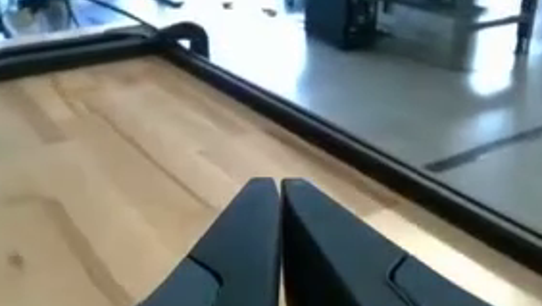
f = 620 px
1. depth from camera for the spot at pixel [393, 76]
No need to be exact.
3.16 m
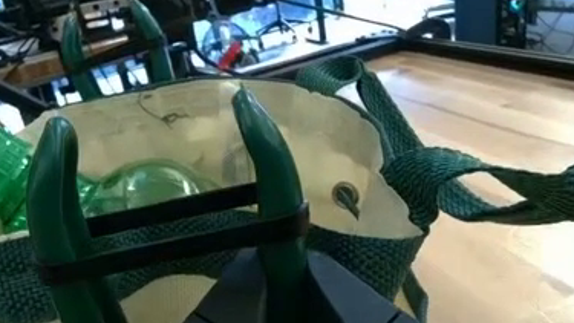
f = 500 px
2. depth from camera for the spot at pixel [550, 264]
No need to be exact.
0.30 m
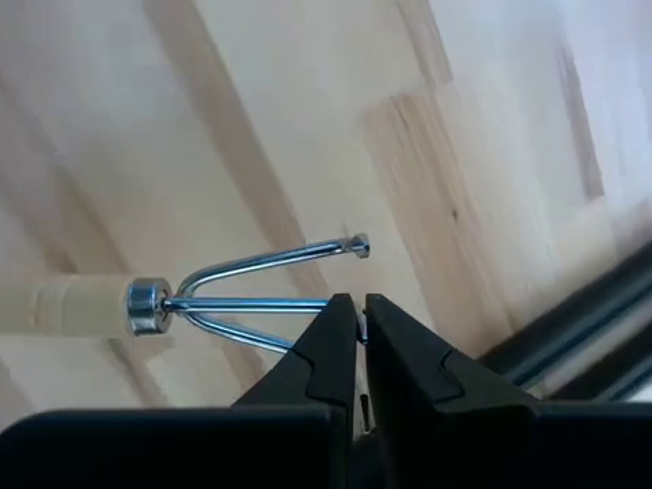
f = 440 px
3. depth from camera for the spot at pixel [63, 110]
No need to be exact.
0.17 m
